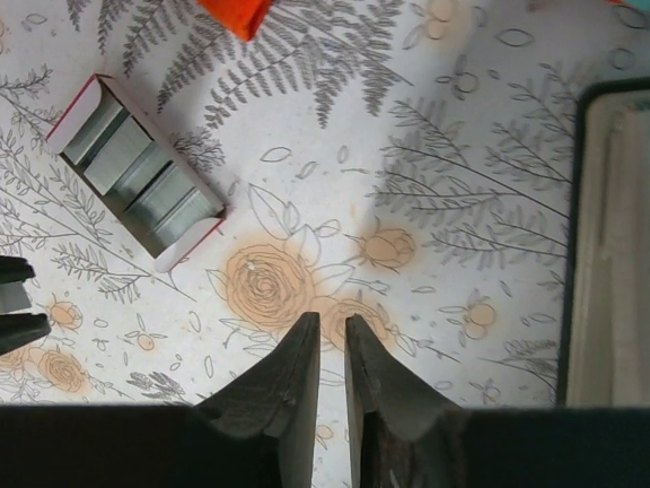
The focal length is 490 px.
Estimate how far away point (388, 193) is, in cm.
18.0
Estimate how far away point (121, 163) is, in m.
0.20
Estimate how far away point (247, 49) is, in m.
0.17
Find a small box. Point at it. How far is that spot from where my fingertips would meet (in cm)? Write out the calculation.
Where the fingertips would meet: at (331, 323), depth ~ 14.9 cm
Small box: at (112, 145), depth ~ 19.3 cm
Forward = object depth - fingertip depth = 19.3 - 14.9 = 4.4 cm
Right of the fingertips ~ -8.7 cm
Down from the fingertips ~ -6.5 cm
Total distance = sqrt(forward**2 + right**2 + down**2) = sqrt(4.4**2 + (-8.7)**2 + (-6.5)**2) = 11.7 cm
